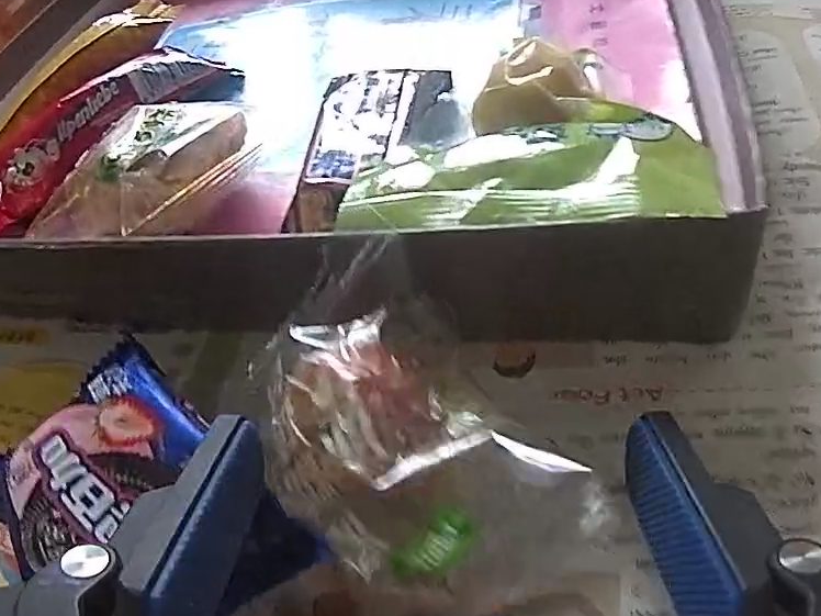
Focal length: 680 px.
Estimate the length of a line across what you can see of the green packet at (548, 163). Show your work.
Physical size ≈ 7.5 cm
Opposite edges: (370, 170), (712, 157)
Apparent size = √((712 − 370)² + (170 − 157)²) = 342 px
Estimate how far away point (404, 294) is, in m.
0.133
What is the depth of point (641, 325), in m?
0.145
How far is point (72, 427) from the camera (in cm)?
12.8
